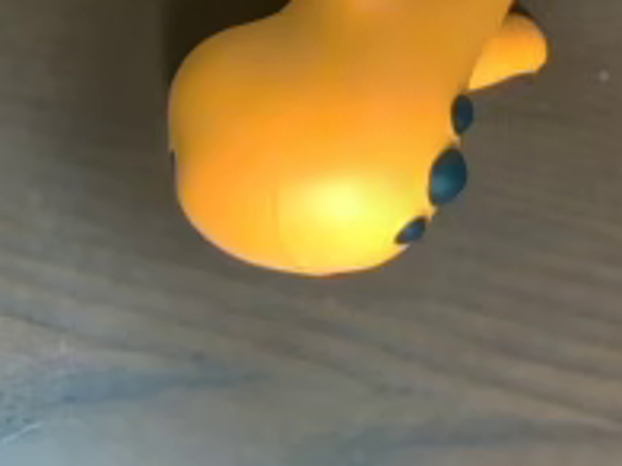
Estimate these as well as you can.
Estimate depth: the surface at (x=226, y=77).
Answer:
22.6 centimetres
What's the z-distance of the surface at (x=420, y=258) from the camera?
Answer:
28.6 centimetres
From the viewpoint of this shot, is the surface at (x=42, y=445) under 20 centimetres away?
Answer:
nope
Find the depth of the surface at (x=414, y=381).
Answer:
28.6 centimetres
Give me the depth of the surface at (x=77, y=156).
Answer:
27.2 centimetres
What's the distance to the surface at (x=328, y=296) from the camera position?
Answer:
28.2 centimetres
